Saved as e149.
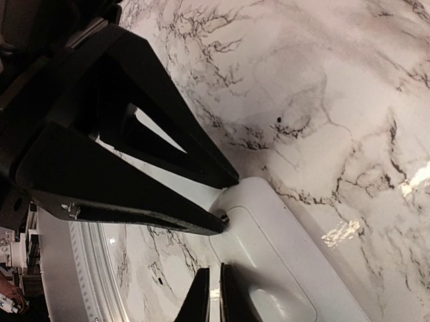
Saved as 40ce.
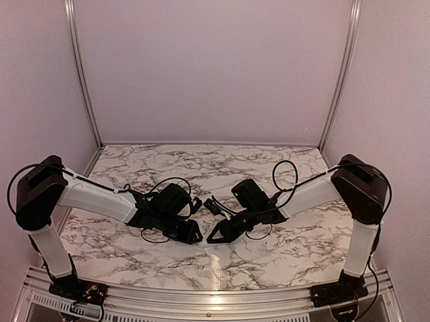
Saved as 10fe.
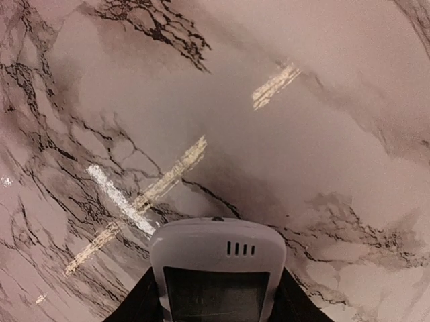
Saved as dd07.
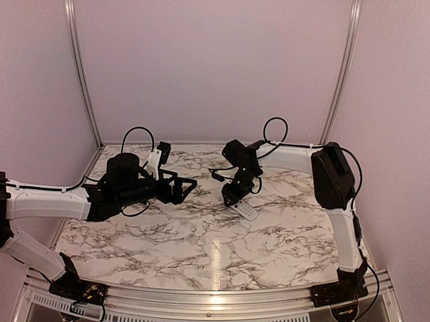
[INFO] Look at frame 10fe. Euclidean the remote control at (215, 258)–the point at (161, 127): 55 millimetres.
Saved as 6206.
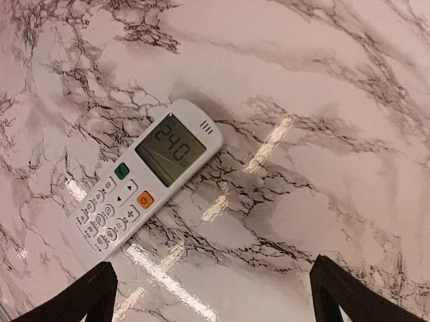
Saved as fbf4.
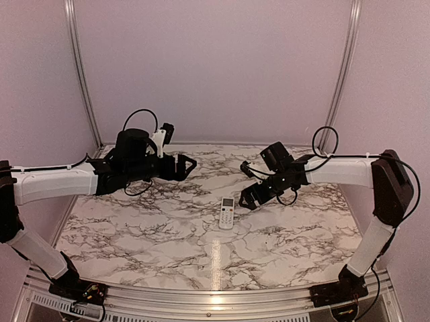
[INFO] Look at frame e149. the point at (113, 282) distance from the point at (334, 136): 230 millimetres.
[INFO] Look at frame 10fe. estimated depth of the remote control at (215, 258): 69 millimetres.
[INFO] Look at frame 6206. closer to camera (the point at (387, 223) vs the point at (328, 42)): The point at (387, 223).
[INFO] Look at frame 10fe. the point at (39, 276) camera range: 122 millimetres.
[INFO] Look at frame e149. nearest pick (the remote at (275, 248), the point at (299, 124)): The remote at (275, 248).
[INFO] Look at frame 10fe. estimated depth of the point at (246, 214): 98 millimetres.
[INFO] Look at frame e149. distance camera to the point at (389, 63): 78 millimetres.
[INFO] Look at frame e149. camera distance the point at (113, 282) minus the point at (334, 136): 105 millimetres.
